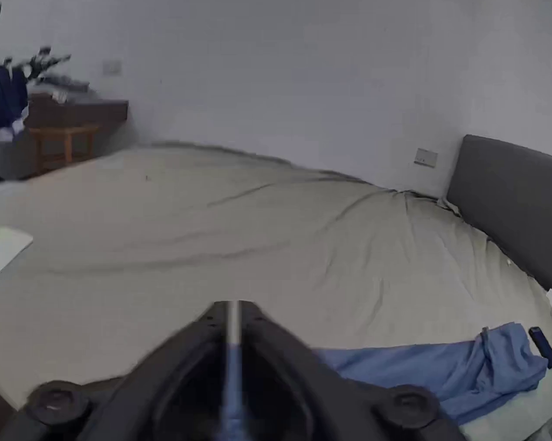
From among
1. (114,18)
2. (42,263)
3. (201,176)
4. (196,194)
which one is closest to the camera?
(42,263)

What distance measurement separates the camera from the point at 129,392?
0.154 feet

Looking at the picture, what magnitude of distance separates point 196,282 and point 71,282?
0.21m

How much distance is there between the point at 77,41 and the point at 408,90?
2.36 meters

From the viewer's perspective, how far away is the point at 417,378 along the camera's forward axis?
0.27m

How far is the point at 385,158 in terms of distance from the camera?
1.44 metres

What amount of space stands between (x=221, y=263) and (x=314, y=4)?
1.50 meters

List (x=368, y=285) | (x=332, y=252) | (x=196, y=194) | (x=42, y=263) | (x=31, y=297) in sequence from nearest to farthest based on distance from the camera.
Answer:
(x=31, y=297)
(x=42, y=263)
(x=368, y=285)
(x=332, y=252)
(x=196, y=194)

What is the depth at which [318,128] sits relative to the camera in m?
1.38

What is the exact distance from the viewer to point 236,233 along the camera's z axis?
567mm

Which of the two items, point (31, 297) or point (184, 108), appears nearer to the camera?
point (31, 297)

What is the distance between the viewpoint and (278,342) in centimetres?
8.0

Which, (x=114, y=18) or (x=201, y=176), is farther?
(x=114, y=18)

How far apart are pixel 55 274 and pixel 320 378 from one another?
0.43 m

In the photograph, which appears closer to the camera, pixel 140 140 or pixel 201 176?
pixel 201 176

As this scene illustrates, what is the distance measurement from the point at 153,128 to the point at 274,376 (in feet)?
5.51

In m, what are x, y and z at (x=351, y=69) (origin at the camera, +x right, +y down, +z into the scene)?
(0.473, -0.853, 1.228)

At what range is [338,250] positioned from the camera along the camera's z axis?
0.60 meters

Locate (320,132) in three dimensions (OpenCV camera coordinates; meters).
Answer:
(0.272, -0.513, 1.395)

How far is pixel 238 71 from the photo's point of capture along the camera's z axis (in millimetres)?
1255

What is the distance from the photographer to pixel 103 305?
28.1cm

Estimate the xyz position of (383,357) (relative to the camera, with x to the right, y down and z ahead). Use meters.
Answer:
(0.162, 0.201, 0.312)

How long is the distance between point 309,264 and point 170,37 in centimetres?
154.5
